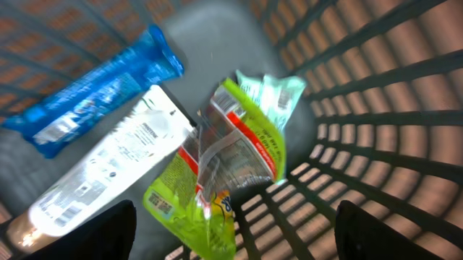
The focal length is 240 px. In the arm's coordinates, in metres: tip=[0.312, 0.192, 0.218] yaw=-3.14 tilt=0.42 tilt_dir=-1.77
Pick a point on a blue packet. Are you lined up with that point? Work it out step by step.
Blue packet: pixel (55, 121)
Where the gripper would land: (219, 160)
Offset right in the picture ≈ -0.174 m
Offset up in the picture ≈ 0.033 m
Picture right, in the arm's axes = (cos(yaw), sin(yaw)) = (cos(-3.14), sin(-3.14)) = (-1.000, -0.002)
Picture up, in the arm's axes = (-sin(yaw), cos(yaw)) = (0.002, -1.000)
Move = offset right * picture right + offset up * picture up = -0.174 * (-1.000, -0.002) + 0.033 * (0.002, -1.000) = (0.174, -0.033) m
New position = tip + move = (0.312, 0.192) + (0.174, -0.033) = (0.486, 0.159) m
Length of the move = sqrt(0.174^2 + (-0.033)^2) = 0.177 m
Lined up (within 0.02 m)? 0.177 >= 0.02, so no
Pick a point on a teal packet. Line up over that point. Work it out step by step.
Teal packet: pixel (273, 92)
Where the gripper would land: (219, 160)
Offset right in the picture ≈ 0.063 m
Offset up in the picture ≈ 0.070 m
Picture right, in the arm's axes = (cos(yaw), sin(yaw)) = (cos(-3.14), sin(-3.14)) = (-1.000, -0.002)
Picture up, in the arm's axes = (-sin(yaw), cos(yaw)) = (0.002, -1.000)
Move = offset right * picture right + offset up * picture up = 0.063 * (-1.000, -0.002) + 0.070 * (0.002, -1.000) = (-0.063, -0.070) m
New position = tip + move = (0.312, 0.192) + (-0.063, -0.070) = (0.249, 0.122) m
Length of the move = sqrt((-0.063)^2 + (-0.070)^2) = 0.094 m
Already lined up (within 0.02 m)? 0.094 >= 0.02, so no
